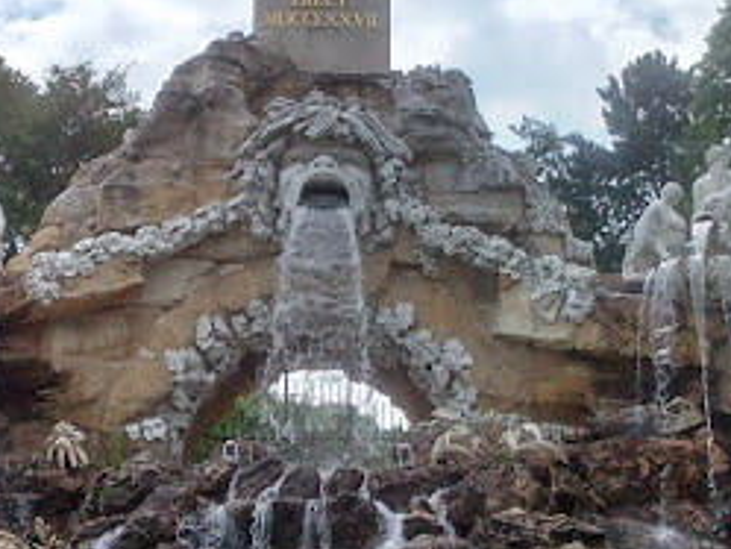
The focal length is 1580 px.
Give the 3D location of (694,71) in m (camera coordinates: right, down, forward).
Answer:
(6.33, -3.90, 30.36)

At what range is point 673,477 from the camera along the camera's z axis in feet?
38.0

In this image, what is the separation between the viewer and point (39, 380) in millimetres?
13530

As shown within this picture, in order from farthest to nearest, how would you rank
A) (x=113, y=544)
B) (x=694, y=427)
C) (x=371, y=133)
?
(x=371, y=133), (x=694, y=427), (x=113, y=544)

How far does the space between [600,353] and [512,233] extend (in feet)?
5.10

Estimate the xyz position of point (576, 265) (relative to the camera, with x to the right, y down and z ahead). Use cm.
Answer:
(190, -8, 1421)

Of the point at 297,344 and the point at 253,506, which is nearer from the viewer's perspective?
the point at 253,506

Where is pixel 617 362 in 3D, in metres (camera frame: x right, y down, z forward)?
(2.18, 0.76, 13.63)

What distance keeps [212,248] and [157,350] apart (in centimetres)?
106

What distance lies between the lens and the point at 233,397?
14.7m

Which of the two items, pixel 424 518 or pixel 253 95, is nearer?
pixel 424 518

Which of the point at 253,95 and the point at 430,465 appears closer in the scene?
the point at 430,465

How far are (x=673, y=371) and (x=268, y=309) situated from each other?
11.8ft

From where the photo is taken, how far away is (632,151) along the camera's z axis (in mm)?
30890

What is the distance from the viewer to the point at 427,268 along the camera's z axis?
1428 cm

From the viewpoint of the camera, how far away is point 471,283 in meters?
14.4

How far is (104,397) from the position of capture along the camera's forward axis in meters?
13.5

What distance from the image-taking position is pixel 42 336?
1352 cm

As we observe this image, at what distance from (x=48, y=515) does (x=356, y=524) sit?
267 centimetres

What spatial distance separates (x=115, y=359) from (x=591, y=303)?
13.6 ft

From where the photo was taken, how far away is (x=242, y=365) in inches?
557

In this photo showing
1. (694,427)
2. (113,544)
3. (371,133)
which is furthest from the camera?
(371,133)

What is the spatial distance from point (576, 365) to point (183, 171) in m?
3.97
